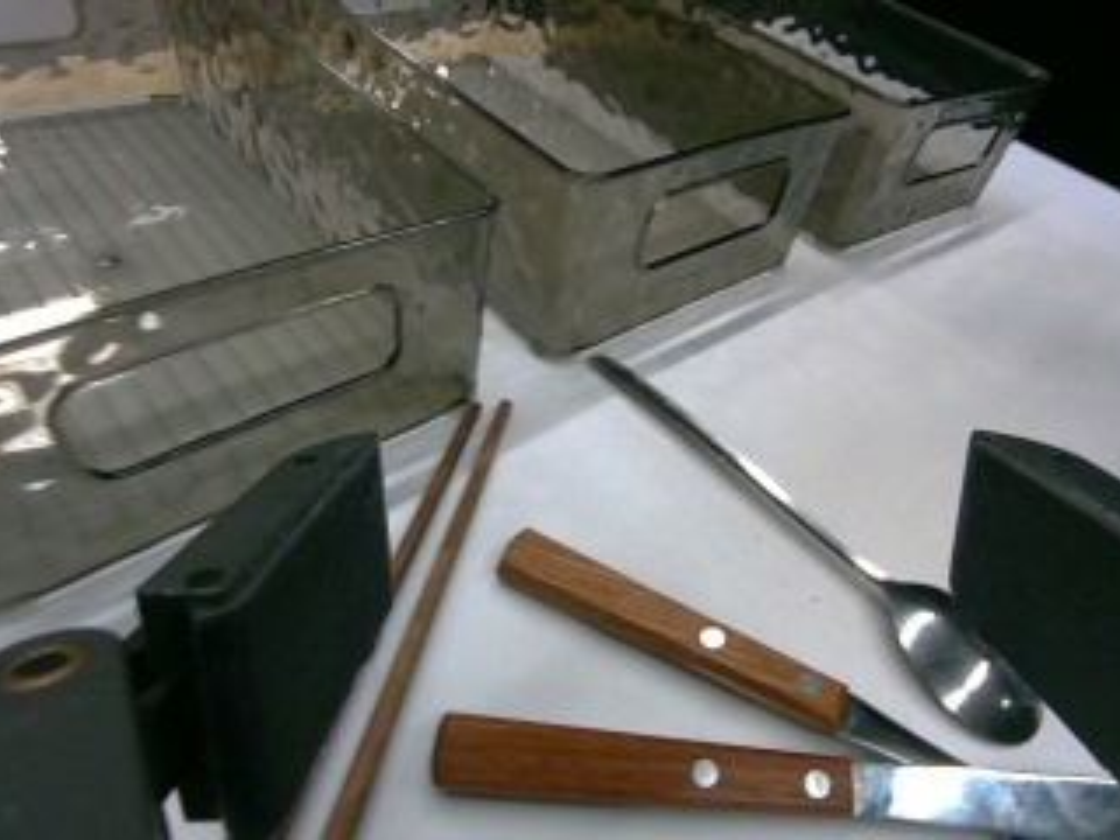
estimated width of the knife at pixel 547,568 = 1.5 centimeters
